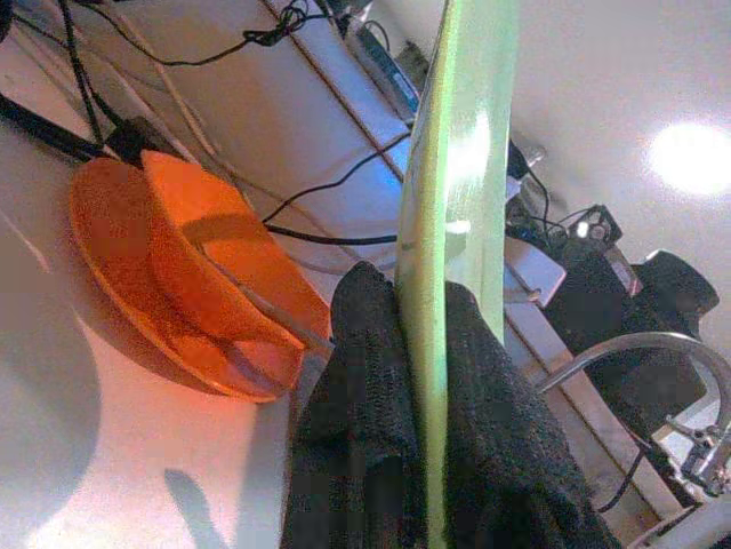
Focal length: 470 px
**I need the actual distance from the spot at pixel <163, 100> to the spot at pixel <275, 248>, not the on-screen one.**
20.7 cm

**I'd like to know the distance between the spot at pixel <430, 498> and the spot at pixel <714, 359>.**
50.5 cm

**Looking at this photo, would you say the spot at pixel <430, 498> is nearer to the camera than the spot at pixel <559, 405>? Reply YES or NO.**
YES

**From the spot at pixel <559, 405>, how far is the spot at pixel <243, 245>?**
47.9 cm

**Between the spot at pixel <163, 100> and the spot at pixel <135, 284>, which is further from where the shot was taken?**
the spot at pixel <163, 100>

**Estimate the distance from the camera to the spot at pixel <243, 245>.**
41.5 cm

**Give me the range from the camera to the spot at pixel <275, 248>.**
43.6 cm

